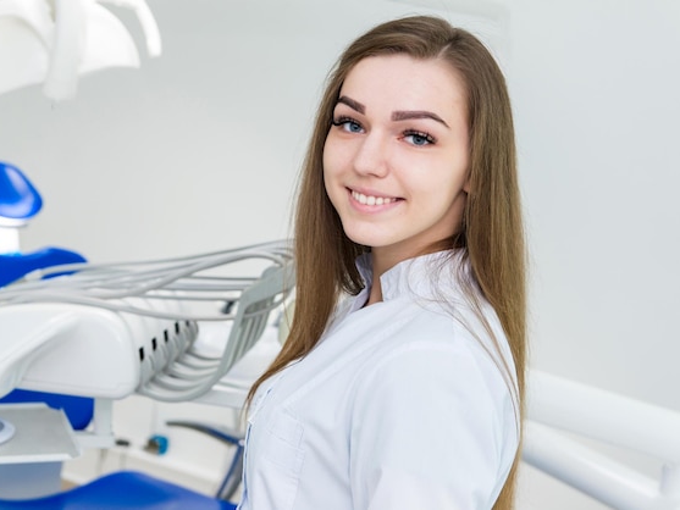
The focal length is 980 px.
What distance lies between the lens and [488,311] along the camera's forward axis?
1.17 meters

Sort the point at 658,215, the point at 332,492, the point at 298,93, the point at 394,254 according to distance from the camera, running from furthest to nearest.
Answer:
the point at 298,93 → the point at 658,215 → the point at 394,254 → the point at 332,492

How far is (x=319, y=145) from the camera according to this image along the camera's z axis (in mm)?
1391

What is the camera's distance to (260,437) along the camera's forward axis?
1139 mm

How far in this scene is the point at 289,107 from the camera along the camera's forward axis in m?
3.71

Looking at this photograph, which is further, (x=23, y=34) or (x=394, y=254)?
(x=23, y=34)

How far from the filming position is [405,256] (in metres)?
1.28

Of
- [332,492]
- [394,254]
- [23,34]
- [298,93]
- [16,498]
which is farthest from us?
[298,93]

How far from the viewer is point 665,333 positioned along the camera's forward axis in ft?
9.51

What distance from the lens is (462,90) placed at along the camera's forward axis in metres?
1.22

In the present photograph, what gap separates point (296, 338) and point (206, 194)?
8.43ft

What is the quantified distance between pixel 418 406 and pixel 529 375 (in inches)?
26.1

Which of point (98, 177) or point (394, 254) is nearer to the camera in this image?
point (394, 254)

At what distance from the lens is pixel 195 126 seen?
13.0ft

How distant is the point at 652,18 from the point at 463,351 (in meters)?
2.15

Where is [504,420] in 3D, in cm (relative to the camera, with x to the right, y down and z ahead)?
(18, 18, 107)

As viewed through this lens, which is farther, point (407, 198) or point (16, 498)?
point (16, 498)

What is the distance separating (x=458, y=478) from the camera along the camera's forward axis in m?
0.97

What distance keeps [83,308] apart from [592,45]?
1.85 metres

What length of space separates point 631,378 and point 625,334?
0.13 m

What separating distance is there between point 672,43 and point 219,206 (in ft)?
6.11

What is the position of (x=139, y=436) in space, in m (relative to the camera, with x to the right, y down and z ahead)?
(-0.88, 0.79, 4.26)

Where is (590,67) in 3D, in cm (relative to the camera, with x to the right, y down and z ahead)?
(76, -57, 298)
